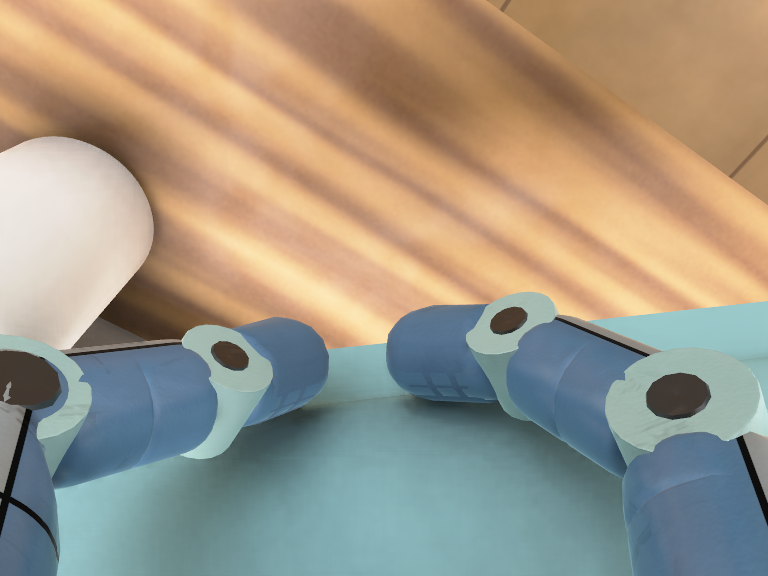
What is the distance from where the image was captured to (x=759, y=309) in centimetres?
14.9

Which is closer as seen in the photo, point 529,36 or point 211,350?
point 211,350

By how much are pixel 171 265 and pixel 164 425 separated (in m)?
0.151

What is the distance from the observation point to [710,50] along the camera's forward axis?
88.5 cm

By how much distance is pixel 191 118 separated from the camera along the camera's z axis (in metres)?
0.203

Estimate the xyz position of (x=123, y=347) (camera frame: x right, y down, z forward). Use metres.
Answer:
(-0.038, 0.009, 0.090)

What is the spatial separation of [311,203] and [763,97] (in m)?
0.947

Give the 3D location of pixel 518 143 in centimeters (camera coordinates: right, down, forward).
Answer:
(4.4, -4.8, 20.4)

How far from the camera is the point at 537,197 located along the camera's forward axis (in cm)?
21.2

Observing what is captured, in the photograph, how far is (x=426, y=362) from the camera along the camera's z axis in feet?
0.368

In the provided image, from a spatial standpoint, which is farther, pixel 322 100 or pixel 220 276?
pixel 220 276

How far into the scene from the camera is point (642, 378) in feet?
0.261

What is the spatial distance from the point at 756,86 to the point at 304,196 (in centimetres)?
93.8

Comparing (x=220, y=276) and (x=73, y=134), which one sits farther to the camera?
(x=220, y=276)

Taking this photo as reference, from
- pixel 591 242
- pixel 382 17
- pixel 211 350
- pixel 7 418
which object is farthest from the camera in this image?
pixel 591 242

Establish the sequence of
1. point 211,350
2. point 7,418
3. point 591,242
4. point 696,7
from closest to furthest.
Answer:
point 7,418 < point 211,350 < point 591,242 < point 696,7

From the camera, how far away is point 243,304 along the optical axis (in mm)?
235

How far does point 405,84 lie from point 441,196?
3.9cm

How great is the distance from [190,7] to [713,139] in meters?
0.955

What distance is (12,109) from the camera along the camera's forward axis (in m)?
0.203

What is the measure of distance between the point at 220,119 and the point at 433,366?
13.1cm

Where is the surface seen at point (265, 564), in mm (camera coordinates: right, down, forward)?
(-19, 43, 96)

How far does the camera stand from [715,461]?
65mm
